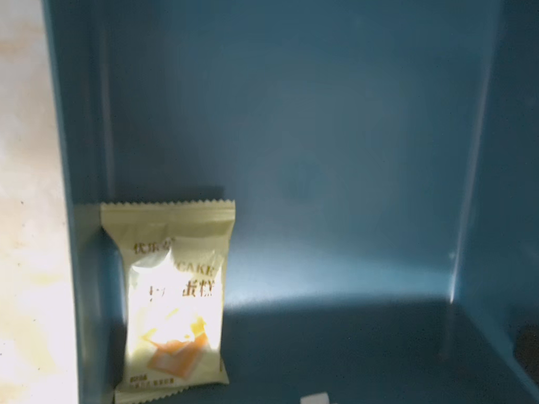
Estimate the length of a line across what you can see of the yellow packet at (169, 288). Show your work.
Physical size ~ 9.6 cm
Edges: (167, 203), (173, 393)
Size in pixels = sqrt((173 - 167)**2 + (393 - 203)**2) = 190 px
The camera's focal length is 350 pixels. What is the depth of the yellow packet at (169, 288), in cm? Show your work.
Distance = focal length * physical size / size in pixels = 350 * 9.6 / 190 = 17.7 cm
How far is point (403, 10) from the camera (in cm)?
17.2
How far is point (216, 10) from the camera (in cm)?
16.0
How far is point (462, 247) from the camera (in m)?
0.205
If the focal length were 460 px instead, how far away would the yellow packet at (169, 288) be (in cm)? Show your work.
Distance = focal length * physical size / size in pixels = 460 * 9.6 / 190 = 23.2 cm
